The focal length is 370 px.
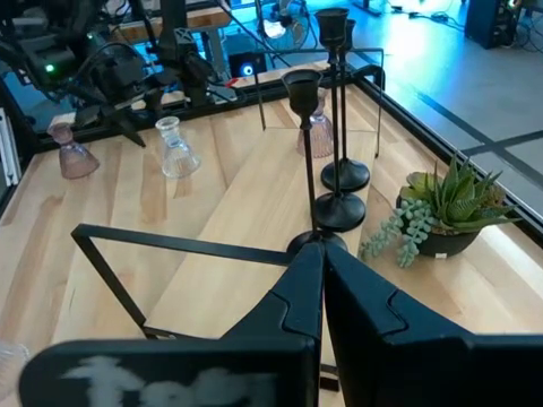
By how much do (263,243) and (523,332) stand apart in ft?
0.95

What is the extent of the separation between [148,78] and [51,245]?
0.32 m

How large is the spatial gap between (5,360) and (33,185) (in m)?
0.38

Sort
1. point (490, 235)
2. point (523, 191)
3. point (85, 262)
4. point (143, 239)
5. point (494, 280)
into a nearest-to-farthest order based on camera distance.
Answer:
1. point (143, 239)
2. point (494, 280)
3. point (490, 235)
4. point (85, 262)
5. point (523, 191)

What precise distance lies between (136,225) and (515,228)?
0.53 metres

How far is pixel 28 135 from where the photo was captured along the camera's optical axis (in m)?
0.78

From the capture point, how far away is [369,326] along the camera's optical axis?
0.213ft

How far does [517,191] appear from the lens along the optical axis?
5.583 feet

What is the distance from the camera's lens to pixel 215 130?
776 millimetres

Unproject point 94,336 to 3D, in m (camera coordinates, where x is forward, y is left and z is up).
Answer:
(0.428, 0.201, -0.151)

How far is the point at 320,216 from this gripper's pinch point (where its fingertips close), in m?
0.34

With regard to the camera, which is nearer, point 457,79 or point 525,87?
point 525,87

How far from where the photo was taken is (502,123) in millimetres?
2165

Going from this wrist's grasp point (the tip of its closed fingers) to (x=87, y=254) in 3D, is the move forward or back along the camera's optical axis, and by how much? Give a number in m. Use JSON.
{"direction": "forward", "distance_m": 0.188}

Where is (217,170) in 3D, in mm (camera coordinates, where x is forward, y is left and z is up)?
(656, 94, 59)

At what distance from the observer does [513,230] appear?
1.493 ft

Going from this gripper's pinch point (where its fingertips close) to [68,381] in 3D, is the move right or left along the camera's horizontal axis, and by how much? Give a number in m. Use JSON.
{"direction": "left", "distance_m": 0.036}

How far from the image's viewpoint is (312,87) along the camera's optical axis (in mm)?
360

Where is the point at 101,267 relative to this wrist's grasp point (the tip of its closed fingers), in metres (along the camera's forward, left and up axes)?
(0.199, 0.155, -0.033)

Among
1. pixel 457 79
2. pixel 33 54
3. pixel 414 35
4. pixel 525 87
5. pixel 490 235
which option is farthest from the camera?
pixel 414 35

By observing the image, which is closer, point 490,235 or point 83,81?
point 490,235

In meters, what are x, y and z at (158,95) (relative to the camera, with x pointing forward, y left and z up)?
(0.680, 0.203, 0.196)

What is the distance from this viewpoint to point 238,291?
0.39 m

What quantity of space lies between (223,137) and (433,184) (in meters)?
0.45

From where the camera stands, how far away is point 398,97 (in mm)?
2610

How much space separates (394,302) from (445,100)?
279.5 cm
